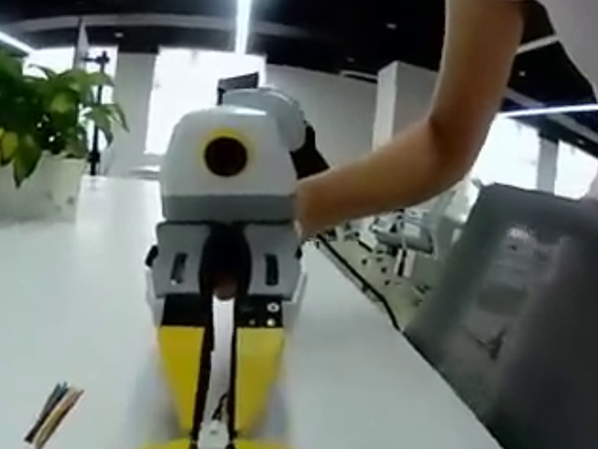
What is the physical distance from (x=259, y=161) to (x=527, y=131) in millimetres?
6789

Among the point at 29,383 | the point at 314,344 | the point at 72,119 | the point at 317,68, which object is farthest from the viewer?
the point at 317,68

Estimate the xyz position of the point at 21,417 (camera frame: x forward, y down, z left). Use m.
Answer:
(0.145, 0.097, 0.135)

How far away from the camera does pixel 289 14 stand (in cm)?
423.0

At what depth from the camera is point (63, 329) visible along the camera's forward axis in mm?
248

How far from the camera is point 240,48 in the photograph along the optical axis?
519.3 cm

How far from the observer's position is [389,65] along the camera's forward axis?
523.9 cm

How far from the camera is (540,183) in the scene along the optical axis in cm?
562.6

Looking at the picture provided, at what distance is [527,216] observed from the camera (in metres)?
0.299

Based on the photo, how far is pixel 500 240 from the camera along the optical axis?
12.36 inches

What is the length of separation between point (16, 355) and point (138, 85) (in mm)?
5618

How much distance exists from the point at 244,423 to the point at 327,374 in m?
0.142

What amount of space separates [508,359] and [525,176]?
6429 mm

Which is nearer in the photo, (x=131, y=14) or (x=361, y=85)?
(x=131, y=14)

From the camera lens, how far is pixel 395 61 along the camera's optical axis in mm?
5044

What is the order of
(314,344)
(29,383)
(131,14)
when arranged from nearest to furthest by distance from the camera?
(29,383), (314,344), (131,14)

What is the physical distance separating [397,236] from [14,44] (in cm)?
566.9

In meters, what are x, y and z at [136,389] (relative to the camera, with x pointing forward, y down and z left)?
(0.201, 0.095, 0.091)

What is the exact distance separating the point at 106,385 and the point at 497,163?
20.412 ft

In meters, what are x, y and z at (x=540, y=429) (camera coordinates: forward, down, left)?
(0.183, 0.114, -0.152)

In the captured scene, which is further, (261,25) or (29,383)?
(261,25)

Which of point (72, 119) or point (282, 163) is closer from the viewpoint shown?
point (282, 163)

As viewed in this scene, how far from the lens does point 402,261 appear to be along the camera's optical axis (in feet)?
12.451
